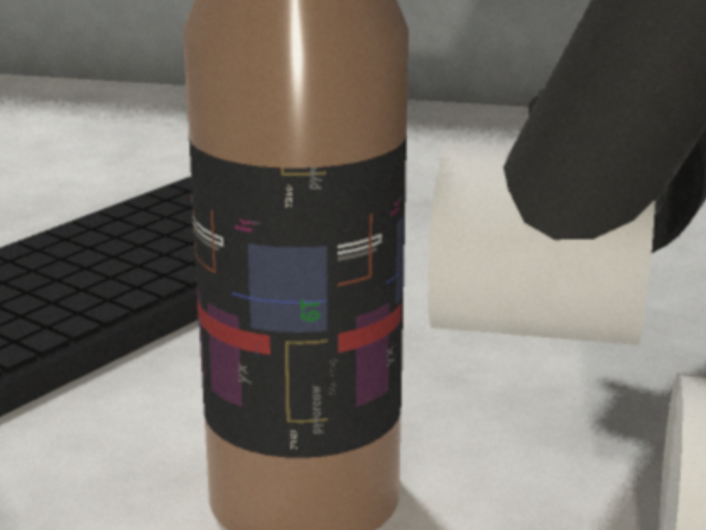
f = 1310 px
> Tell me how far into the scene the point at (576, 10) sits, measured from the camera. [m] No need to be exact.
roughly 0.96m
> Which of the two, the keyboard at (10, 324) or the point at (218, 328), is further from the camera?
the keyboard at (10, 324)
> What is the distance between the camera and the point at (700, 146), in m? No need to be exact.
roughly 0.46m
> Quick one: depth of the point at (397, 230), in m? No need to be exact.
roughly 0.46m
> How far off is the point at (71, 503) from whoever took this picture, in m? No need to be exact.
roughly 0.51m
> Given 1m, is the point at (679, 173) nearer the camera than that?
yes
